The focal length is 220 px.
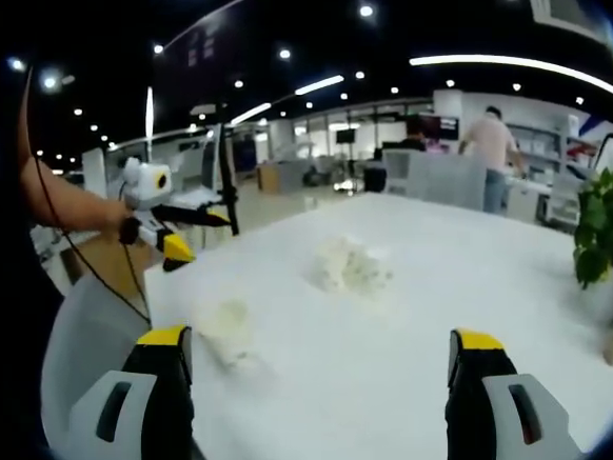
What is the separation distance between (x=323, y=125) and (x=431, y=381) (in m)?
6.28

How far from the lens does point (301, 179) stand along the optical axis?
5741 millimetres

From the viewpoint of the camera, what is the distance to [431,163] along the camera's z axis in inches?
38.37

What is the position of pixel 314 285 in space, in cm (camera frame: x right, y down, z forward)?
(1.6, 11.4, 44.4)

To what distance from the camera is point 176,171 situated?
18.115ft

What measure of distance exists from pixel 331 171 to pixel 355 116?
1706 mm

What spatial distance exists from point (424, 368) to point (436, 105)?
17.938ft

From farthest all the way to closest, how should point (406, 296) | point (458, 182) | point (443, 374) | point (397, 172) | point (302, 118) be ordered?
point (302, 118) → point (397, 172) → point (458, 182) → point (406, 296) → point (443, 374)

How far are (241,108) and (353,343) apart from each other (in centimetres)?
652.1

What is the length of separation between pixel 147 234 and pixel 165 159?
671.3cm

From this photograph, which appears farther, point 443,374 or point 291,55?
point 291,55

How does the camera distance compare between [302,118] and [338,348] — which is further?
[302,118]

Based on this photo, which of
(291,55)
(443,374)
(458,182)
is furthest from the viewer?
(291,55)

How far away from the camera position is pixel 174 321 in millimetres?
346

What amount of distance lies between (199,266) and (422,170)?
1095mm

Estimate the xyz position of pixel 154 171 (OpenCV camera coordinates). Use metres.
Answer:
(-0.228, -0.088, 0.267)

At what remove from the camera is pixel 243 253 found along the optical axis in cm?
62.8

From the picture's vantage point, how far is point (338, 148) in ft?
18.97

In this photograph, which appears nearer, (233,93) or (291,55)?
(291,55)

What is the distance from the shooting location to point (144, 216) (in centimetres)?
25.9

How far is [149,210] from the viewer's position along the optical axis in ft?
0.90

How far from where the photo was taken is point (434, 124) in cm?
233.2

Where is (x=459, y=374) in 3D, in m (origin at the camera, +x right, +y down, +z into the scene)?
(0.064, 0.061, 0.062)
